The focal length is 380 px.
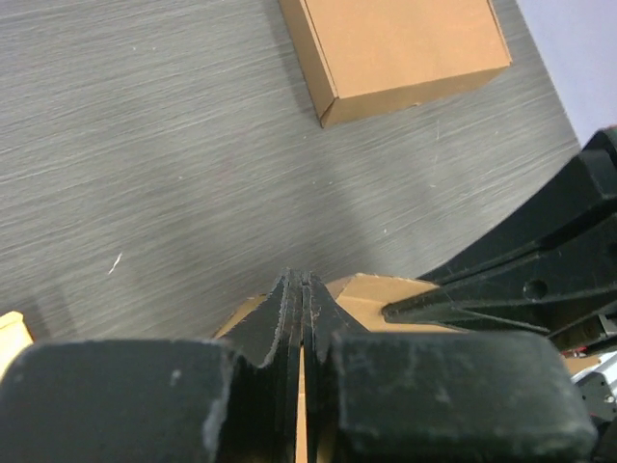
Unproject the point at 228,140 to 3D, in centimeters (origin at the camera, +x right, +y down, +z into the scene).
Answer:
(-9.4, -10.8, 43.7)

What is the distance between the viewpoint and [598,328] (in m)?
0.157

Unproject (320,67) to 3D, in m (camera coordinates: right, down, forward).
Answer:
(0.012, -0.186, 0.423)

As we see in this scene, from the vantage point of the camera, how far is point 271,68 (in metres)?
0.463

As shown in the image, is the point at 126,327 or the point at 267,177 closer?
the point at 126,327

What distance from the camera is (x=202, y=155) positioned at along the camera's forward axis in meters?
0.427

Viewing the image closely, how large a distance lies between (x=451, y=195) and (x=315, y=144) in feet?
0.646

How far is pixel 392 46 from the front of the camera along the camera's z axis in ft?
1.448

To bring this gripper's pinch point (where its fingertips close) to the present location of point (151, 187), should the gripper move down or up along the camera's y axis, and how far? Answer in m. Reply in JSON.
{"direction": "up", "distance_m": 0.068}

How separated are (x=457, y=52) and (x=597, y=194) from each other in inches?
15.85

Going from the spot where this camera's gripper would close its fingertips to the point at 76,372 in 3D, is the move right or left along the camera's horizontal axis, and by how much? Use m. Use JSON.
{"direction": "left", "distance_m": 0.017}

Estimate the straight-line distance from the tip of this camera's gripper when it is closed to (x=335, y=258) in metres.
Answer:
0.304

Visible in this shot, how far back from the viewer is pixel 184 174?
41.9cm

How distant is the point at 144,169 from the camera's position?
1.339 feet

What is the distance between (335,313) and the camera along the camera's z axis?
0.321ft

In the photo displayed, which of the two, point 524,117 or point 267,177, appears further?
point 524,117

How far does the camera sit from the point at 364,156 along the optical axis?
0.481 meters

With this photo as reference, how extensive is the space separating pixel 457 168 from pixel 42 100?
499 mm

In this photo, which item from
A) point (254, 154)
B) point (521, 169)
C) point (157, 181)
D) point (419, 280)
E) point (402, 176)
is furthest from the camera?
point (521, 169)

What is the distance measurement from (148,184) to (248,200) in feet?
0.353

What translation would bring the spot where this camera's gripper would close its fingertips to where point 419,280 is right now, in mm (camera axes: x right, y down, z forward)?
(60, 6, 45)

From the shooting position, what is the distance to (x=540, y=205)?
6.06 inches

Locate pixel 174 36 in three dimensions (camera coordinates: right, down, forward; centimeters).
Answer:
(-15.7, -23.0, 43.7)

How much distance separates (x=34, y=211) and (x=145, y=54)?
0.208 m

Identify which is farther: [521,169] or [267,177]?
[521,169]

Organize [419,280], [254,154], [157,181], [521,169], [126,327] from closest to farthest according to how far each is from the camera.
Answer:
[419,280]
[126,327]
[157,181]
[254,154]
[521,169]

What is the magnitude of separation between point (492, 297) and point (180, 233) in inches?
12.97
